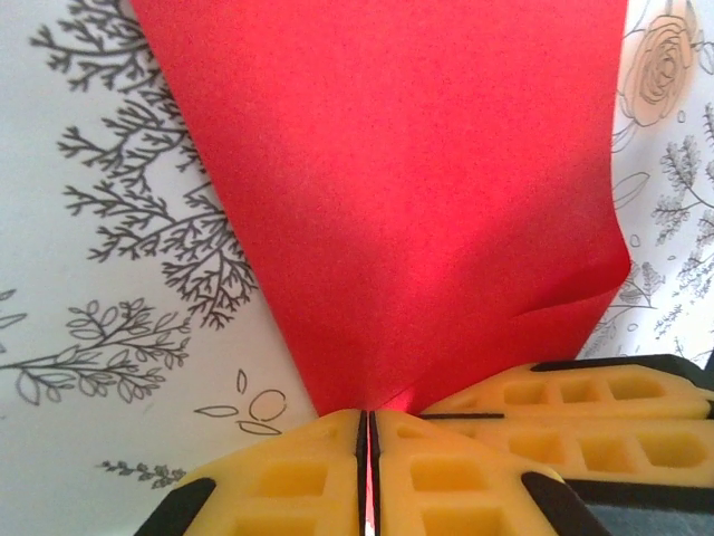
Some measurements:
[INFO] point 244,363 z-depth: 7.8 centimetres
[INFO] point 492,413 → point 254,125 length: 8.0 centimetres
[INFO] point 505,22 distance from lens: 8.0 centimetres
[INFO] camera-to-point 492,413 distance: 10.0 centimetres
